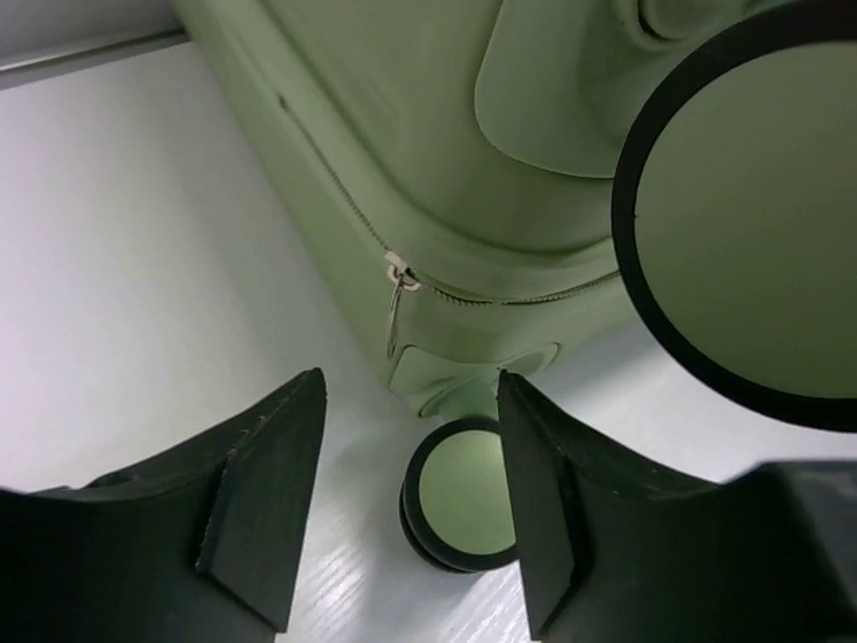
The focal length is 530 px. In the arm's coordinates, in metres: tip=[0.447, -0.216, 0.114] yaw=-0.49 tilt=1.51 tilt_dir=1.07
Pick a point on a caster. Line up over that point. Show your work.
Caster: at (453, 498)
Spot straight below the gripper: (375, 499)
Error right in the image: about 0.026 m
Error up in the image: about -0.010 m
Image right, in the arm's axes = (cos(yaw), sin(yaw)) = (cos(-0.49), sin(-0.49)) = (0.882, -0.471)
Image up, in the arm's axes = (-sin(yaw), cos(yaw)) = (0.471, 0.882)
Move = error right * image right + error up * image up = 0.026 * (0.882, -0.471) + (-0.010) * (0.471, 0.882) = (0.018, -0.021) m
Target = tip + move = (0.447, -0.216) + (0.018, -0.021) = (0.465, -0.237) m
Length of the move = sqrt(0.018^2 + (-0.021)^2) = 0.028 m
Lined up already (within 0.02 m)? 0.028 >= 0.02, so no
